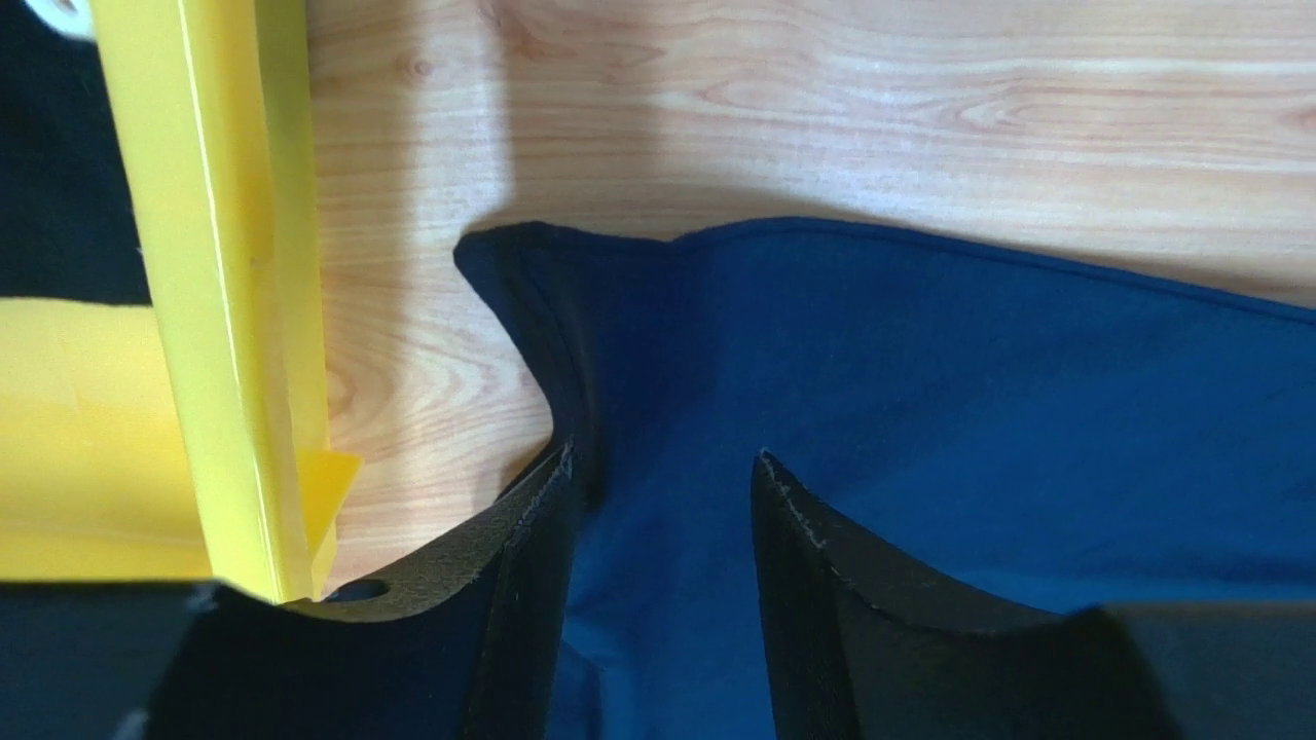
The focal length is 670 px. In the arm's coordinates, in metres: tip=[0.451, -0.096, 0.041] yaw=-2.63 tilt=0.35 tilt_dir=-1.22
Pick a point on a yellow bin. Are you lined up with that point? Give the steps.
Yellow bin: at (148, 383)
Where the gripper would land: (659, 397)
Gap right in the image ≈ -0.126 m
Gap up in the image ≈ 0.006 m
Image right, in the arm's axes = (cos(yaw), sin(yaw)) = (cos(-2.63), sin(-2.63)) = (-0.872, -0.490)
Image up, in the arm's axes = (-sin(yaw), cos(yaw)) = (0.490, -0.872)
Move = gap right * image right + gap up * image up = -0.126 * (-0.872, -0.490) + 0.006 * (0.490, -0.872) = (0.113, 0.057) m
Goal = tip + move = (0.451, -0.096) + (0.113, 0.057) = (0.564, -0.039) m
Length of the move = sqrt(0.113^2 + 0.057^2) = 0.127 m
Lined up (within 0.02 m)? 0.127 >= 0.02, so no
